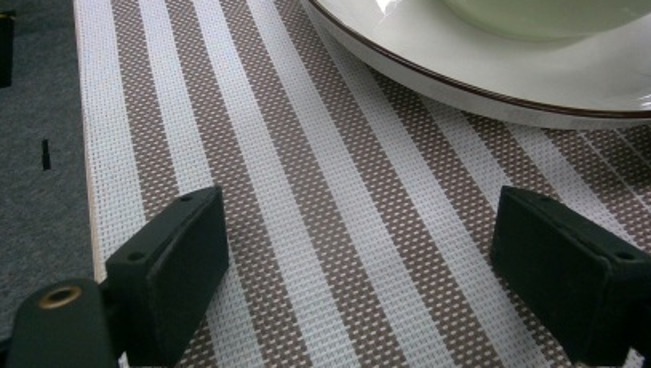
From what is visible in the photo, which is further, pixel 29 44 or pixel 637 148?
pixel 29 44

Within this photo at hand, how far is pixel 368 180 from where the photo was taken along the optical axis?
0.372ft

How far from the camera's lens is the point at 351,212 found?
0.355 feet

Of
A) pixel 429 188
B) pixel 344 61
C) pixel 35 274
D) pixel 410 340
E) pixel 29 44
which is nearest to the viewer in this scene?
pixel 410 340

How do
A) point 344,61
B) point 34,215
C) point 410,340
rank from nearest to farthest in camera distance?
1. point 410,340
2. point 344,61
3. point 34,215

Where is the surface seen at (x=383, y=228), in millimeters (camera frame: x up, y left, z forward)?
(-13, -18, 106)

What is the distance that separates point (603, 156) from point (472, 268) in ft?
0.214

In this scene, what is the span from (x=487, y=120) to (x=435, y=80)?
0.148 ft

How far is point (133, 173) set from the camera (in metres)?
0.114

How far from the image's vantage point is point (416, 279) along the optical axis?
0.099 metres

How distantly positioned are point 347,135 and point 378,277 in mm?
50

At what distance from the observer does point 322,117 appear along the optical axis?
4.92 inches

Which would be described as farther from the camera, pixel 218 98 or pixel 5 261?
pixel 5 261

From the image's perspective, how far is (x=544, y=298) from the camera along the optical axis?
0.222ft

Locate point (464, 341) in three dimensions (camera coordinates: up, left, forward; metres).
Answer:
(-0.042, -0.037, 0.091)

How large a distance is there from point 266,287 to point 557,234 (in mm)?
71

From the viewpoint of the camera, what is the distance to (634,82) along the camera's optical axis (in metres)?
0.126

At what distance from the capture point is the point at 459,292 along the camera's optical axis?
3.83 inches

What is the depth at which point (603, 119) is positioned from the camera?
0.086m

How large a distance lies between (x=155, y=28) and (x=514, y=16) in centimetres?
14.0

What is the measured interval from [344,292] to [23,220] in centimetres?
100.8

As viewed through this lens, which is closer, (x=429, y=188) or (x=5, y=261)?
(x=429, y=188)

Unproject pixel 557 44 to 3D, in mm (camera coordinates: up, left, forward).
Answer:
(58, -95, 141)
